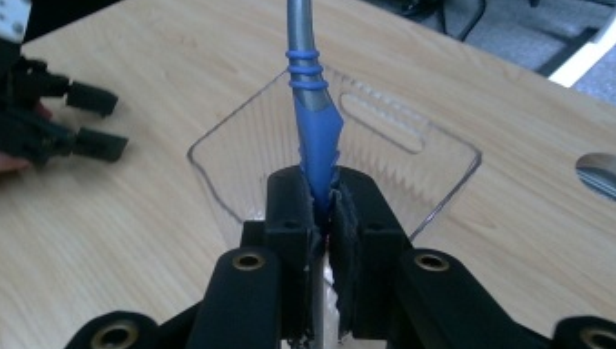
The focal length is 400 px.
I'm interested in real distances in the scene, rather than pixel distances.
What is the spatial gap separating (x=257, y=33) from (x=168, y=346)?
435 millimetres

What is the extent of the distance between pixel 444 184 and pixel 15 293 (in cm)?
28.1

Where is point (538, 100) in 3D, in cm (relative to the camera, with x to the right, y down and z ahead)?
(20.8, -6.7, 37.5)

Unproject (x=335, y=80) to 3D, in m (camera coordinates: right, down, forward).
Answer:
(0.014, -0.051, 0.218)

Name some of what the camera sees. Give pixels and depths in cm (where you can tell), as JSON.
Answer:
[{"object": "clear plastic container", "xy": [400, 151]}, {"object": "toothbrush", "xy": [311, 120], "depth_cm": 9.5}]

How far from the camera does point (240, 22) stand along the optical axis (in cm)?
46.5

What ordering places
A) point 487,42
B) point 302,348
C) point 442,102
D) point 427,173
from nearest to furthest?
point 302,348 < point 427,173 < point 442,102 < point 487,42

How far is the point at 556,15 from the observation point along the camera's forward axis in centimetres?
158.2

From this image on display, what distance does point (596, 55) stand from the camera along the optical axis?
1.374 metres

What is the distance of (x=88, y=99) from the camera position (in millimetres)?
343

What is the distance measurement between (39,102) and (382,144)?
29.0cm

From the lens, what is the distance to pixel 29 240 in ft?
0.905

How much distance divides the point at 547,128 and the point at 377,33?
19.8cm

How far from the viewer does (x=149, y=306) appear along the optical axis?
246 mm

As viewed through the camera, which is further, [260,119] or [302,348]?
[260,119]

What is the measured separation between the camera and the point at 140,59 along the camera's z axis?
42.0 cm

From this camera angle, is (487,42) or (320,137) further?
(487,42)

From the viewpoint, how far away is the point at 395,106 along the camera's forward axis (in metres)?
0.198
